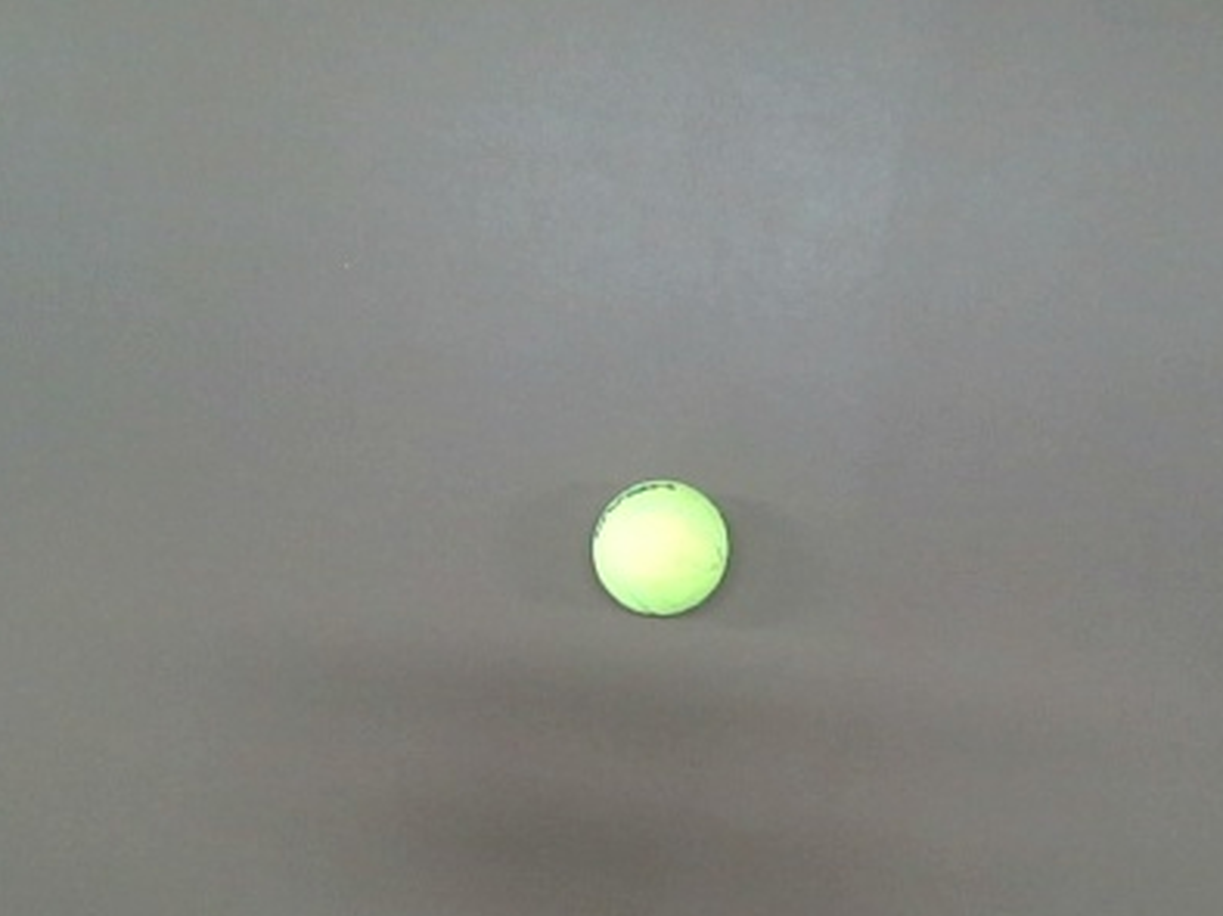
Question: need width of the ball
In meters, please. No need to be exact. Digits only.
Answer: 0.07

Question: i need the depth for the ball
In meters, please. No need to be exact. Digits only.
Answer: 0.59

